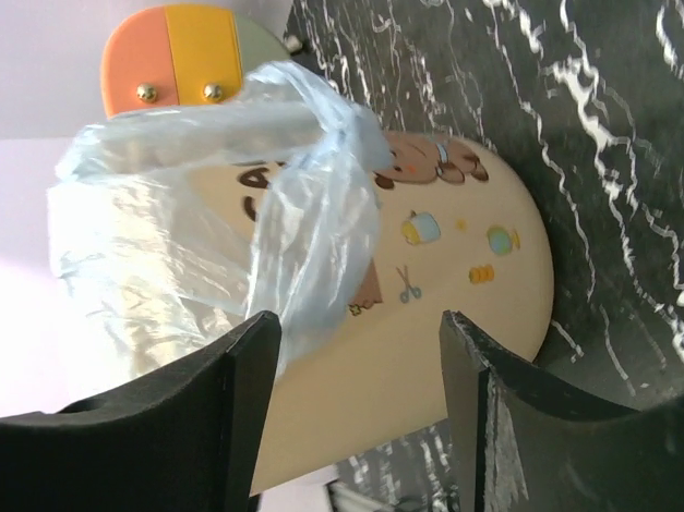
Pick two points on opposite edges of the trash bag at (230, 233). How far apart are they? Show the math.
Real size ≈ 13.1 cm
Endpoints: (66, 291), (372, 185)
Size in the image = sqrt((372 - 66)^2 + (291 - 185)^2) = 324 px
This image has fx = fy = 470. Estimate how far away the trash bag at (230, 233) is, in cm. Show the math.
Depth = focal length * real size / size in the image = 470 * 13.1 / 324 = 19.0 cm
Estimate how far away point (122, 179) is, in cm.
19.7
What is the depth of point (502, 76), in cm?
32.5
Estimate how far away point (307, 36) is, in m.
0.63
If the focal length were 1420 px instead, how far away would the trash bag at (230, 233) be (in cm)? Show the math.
Depth = focal length * real size / size in the image = 1420 * 13.1 / 324 = 57.4 cm
